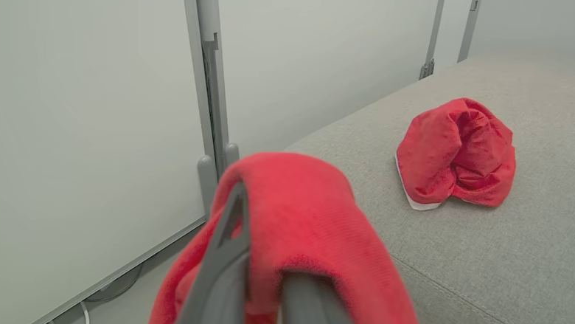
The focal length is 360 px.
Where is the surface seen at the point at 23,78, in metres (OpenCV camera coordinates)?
(-0.379, -0.120, 0.494)

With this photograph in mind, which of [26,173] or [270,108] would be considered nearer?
[26,173]

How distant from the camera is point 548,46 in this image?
1195mm

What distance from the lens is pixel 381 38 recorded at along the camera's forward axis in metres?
1.181

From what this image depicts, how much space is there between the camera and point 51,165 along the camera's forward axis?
0.564 meters

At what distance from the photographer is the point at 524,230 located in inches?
16.54

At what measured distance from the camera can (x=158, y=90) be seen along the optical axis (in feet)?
2.181

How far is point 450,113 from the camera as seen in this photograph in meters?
0.425

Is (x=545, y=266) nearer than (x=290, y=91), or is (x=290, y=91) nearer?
(x=545, y=266)

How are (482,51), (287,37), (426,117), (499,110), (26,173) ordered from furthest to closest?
1. (482,51)
2. (287,37)
3. (499,110)
4. (26,173)
5. (426,117)

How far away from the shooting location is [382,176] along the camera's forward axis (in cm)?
52.0

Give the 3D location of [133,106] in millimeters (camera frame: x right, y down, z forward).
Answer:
(-278, -100, 639)

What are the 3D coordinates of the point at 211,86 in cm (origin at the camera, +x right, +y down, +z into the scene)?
(-16.2, -15.9, 75.9)

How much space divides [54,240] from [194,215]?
310mm

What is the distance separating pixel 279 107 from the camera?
945mm

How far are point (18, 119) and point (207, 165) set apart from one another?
38.8 centimetres

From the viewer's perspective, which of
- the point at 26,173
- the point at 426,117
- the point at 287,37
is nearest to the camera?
the point at 426,117

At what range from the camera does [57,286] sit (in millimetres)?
642

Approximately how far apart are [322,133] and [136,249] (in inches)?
18.30

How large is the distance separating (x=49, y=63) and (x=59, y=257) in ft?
1.136

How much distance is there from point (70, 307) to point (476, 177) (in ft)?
2.653

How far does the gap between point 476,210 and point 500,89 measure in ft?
1.460
